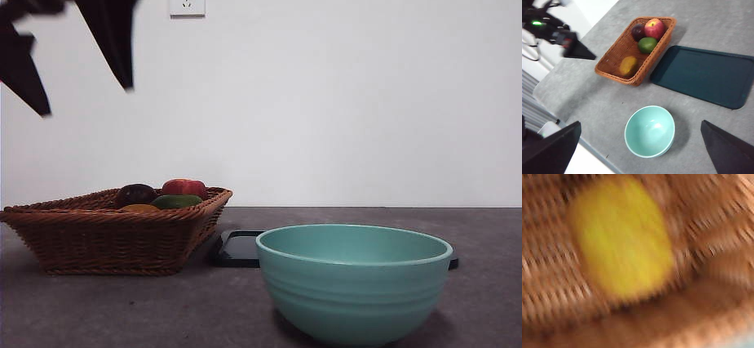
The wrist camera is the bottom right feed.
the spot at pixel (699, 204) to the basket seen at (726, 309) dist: 2.9 inches.
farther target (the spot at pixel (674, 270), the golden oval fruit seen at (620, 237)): The spot at pixel (674, 270).
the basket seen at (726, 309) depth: 8.9 inches.
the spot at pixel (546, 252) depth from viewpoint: 10.5 inches.
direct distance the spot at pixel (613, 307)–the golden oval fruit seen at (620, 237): 2.5 inches.
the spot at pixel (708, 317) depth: 8.9 inches.
